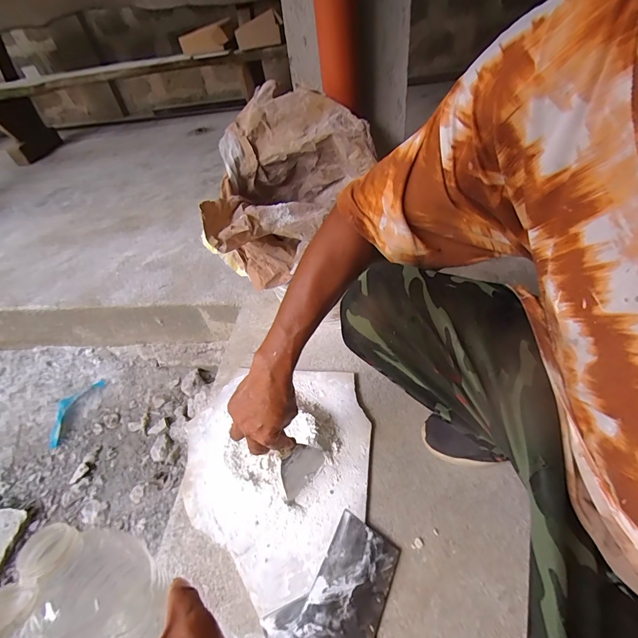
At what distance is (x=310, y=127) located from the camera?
694 mm

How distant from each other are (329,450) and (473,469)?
9.78 inches

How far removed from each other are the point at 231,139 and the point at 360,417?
24.22 inches

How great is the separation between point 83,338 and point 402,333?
1181 millimetres

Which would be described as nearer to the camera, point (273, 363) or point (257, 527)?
point (273, 363)

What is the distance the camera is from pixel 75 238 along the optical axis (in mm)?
1362

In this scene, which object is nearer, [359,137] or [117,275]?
[359,137]

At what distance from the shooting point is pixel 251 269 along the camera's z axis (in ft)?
2.347

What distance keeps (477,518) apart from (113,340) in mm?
1140

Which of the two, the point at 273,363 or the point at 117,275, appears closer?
the point at 273,363

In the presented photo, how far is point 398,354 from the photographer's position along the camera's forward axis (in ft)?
1.200

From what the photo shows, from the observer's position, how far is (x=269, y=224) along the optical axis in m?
0.603

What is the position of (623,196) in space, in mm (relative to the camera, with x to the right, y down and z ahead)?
(180, -72, 206)

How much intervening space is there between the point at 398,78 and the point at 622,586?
90.5cm

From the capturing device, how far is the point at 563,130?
232mm

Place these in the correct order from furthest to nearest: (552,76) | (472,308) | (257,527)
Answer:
1. (257,527)
2. (472,308)
3. (552,76)

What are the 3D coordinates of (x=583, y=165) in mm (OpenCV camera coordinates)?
(171, -99, 225)

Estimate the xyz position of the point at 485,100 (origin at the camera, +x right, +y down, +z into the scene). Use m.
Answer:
(0.126, -0.166, 0.265)

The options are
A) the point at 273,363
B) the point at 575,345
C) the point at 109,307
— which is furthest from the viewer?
the point at 109,307

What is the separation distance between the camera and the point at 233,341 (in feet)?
2.956

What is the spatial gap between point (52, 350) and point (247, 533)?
103.9 centimetres

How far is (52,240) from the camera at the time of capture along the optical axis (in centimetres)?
136.8

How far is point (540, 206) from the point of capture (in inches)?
10.77
